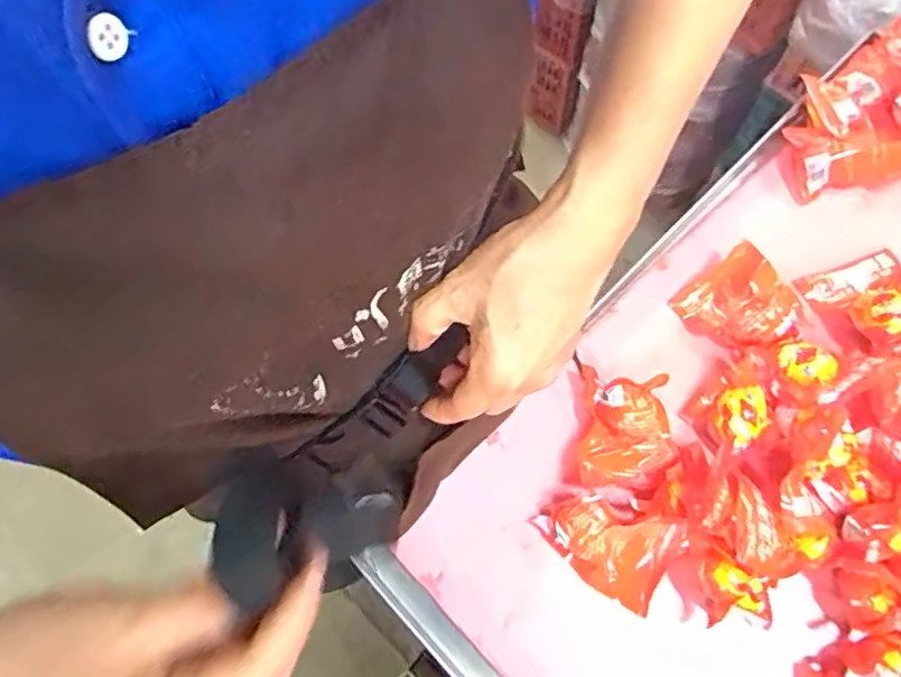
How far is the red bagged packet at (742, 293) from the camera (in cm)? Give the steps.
Edge pixels: (687, 330), (771, 264)
True size ≈ 10.4 cm
Size in the image = √((771 - 687)² + (330 - 264)²) = 107 px
Focal length ≈ 640 px
Distance = focal length · true size / size in the image = 640 · 10.4 / 107 = 62.2 cm
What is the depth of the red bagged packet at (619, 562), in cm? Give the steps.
Edge pixels: (549, 503), (665, 572)
True size ≈ 11.8 cm
Size in the image = √((665 - 549)² + (572 - 503)²) = 135 px
Distance = focal length · true size / size in the image = 640 · 11.8 / 135 = 55.9 cm
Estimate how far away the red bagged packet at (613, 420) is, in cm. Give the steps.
Edge pixels: (588, 365), (588, 488)
True size ≈ 11.4 cm
Size in the image = 488 - 365 = 123 px
Distance = focal length · true size / size in the image = 640 · 11.4 / 123 = 59.3 cm
